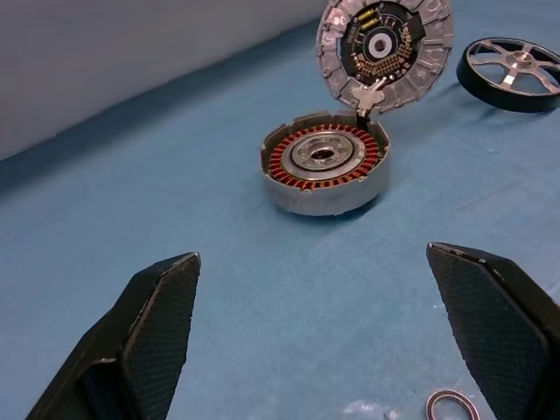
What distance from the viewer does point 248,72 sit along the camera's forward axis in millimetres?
375

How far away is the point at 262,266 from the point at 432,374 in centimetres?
10.4

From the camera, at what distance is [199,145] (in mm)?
301

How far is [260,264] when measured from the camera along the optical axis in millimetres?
208

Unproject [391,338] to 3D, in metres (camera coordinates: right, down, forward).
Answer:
(0.054, 0.061, 0.167)

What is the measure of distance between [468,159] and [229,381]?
0.679 ft

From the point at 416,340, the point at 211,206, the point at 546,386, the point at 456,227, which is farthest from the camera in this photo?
the point at 211,206

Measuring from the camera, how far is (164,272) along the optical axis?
0.08 metres

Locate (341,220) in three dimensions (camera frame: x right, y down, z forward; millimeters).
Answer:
(39, 5, 220)

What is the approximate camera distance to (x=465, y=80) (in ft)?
0.91

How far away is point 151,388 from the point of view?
0.07m

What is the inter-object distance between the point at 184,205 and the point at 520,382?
0.22m

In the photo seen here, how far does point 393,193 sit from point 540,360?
173 millimetres

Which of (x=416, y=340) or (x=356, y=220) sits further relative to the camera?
(x=356, y=220)

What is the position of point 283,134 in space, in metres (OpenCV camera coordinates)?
(0.002, -0.056, 0.252)

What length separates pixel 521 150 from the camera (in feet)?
0.77

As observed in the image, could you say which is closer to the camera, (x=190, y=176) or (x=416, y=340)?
(x=416, y=340)

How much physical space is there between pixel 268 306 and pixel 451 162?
16.0 centimetres

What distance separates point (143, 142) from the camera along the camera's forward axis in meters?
0.32

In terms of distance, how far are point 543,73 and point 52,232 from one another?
15.57 inches

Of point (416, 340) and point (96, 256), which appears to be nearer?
point (416, 340)

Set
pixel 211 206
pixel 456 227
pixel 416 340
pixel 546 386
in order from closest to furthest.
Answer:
pixel 546 386 < pixel 416 340 < pixel 456 227 < pixel 211 206

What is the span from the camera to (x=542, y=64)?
0.27 meters
